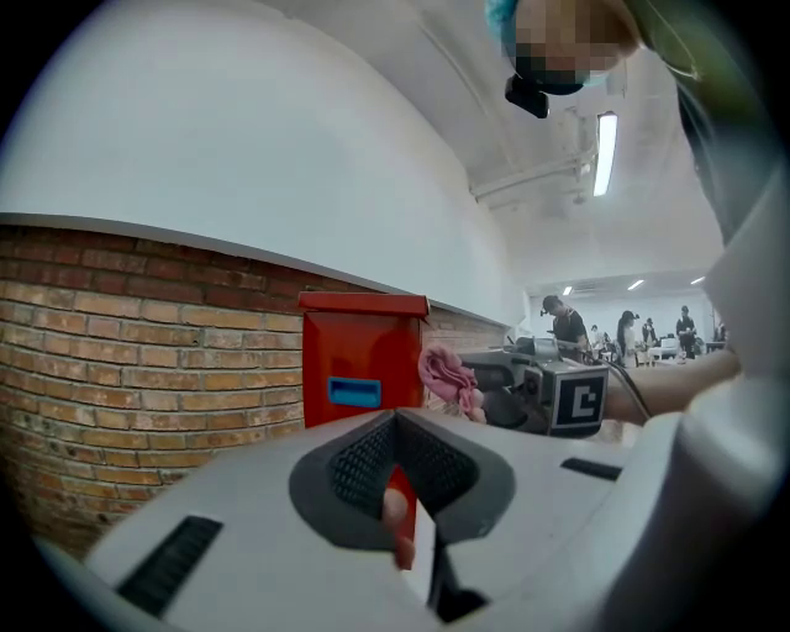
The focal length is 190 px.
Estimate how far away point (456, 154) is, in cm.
155.8
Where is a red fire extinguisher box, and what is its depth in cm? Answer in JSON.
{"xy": [361, 346], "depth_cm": 24.7}
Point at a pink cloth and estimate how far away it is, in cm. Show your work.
Location: (440, 367)
Edges: (441, 398), (470, 369)
Apparent size = sqrt((470 - 441)^2 + (398 - 369)^2) = 41 px
Actual size: about 4.9 cm
Depth = focal length * actual size / apparent size = 190 * 4.9 / 41 = 22.7 cm
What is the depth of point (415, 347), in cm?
23.2
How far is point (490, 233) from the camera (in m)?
2.056
